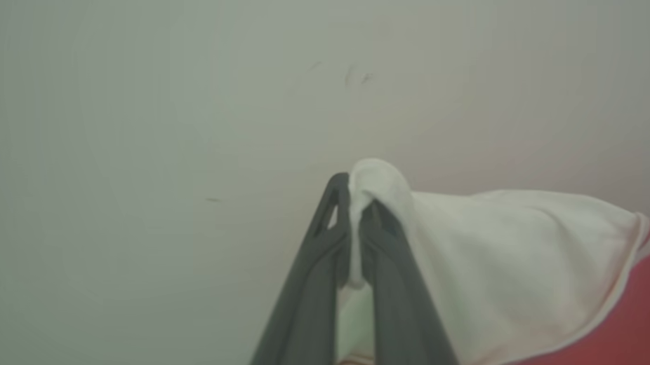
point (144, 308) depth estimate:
0.359 m
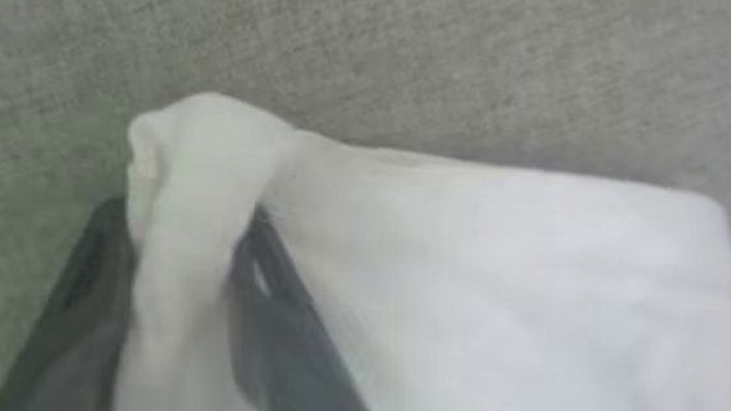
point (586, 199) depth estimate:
0.110 m
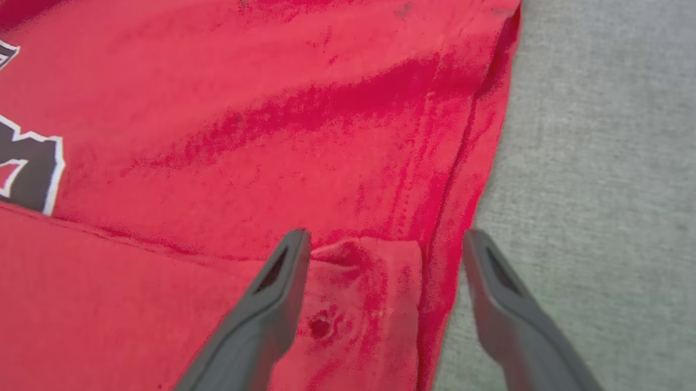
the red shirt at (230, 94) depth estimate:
0.161 m
